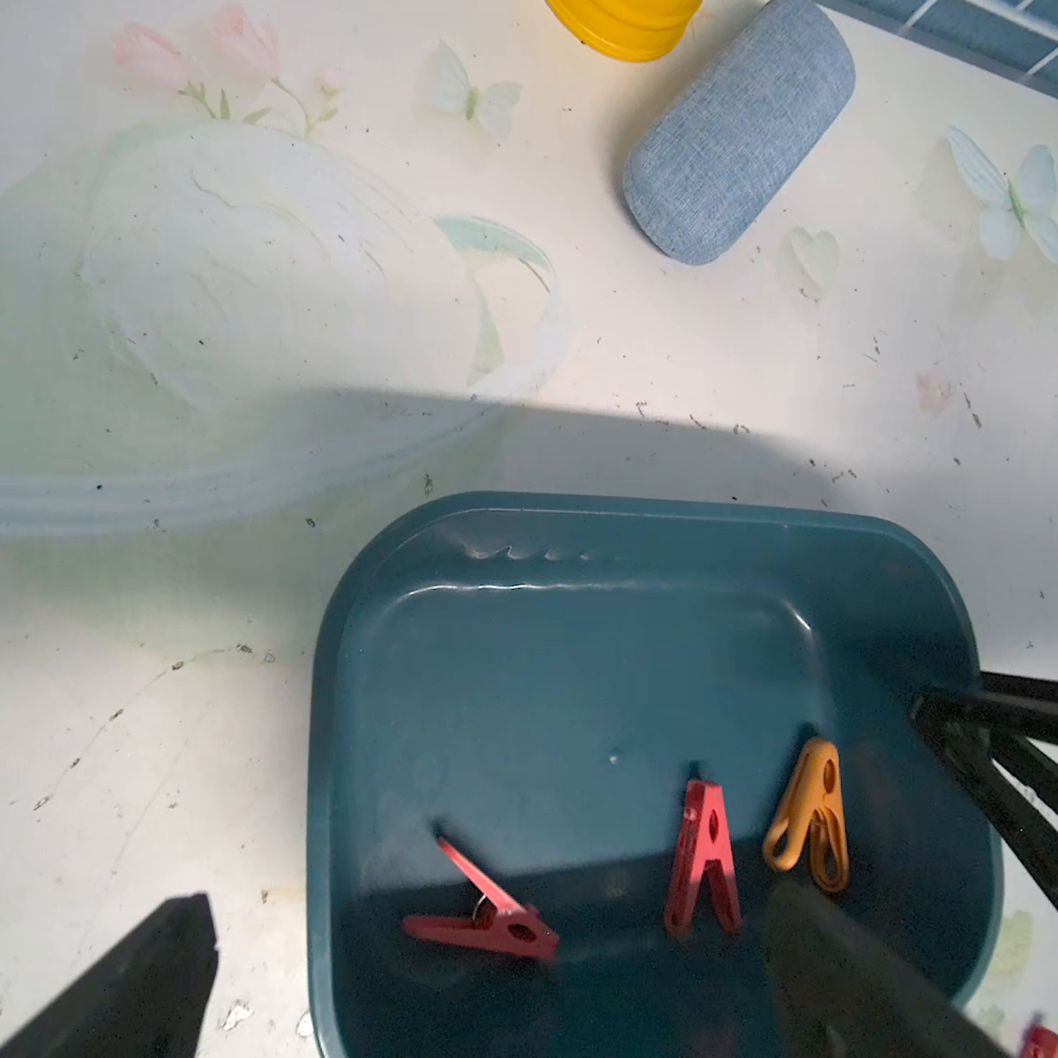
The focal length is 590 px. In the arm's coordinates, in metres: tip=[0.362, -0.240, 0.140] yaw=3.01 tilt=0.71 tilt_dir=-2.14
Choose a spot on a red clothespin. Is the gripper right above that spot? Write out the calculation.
Red clothespin: pixel (503, 927)
Going straight down, the gripper lands at: (368, 771)
Error right in the image ≈ 0.047 m
Error up in the image ≈ -0.050 m
Image right, in the arm's axes = (cos(yaw), sin(yaw)) = (cos(3.01), sin(3.01)) = (-0.991, 0.131)
Image up, in the arm's axes = (-sin(yaw), cos(yaw)) = (-0.131, -0.991)
Move = error right * image right + error up * image up = 0.047 * (-0.991, 0.131) + (-0.050) * (-0.131, -0.991) = (-0.040, 0.056) m
Target = tip + move = (0.362, -0.240) + (-0.040, 0.056) = (0.322, -0.184) m
Distance to move = sqrt((-0.040)^2 + 0.056^2) = 0.069 m
Lined up (within 0.02 m)? 0.069 >= 0.02, so no
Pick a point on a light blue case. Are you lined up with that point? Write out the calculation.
Light blue case: pixel (745, 122)
Going straight down, the gripper lands at: (368, 771)
Error right in the image ≈ 0.152 m
Error up in the image ≈ 0.257 m
Image right, in the arm's axes = (cos(yaw), sin(yaw)) = (cos(3.01), sin(3.01)) = (-0.991, 0.131)
Image up, in the arm's axes = (-sin(yaw), cos(yaw)) = (-0.131, -0.991)
Move = error right * image right + error up * image up = 0.152 * (-0.991, 0.131) + 0.257 * (-0.131, -0.991) = (-0.184, -0.235) m
Target = tip + move = (0.362, -0.240) + (-0.184, -0.235) = (0.178, -0.475) m
Distance to move = sqrt((-0.184)^2 + (-0.235)^2) = 0.298 m
Lined up (within 0.02 m)? 0.298 >= 0.02, so no
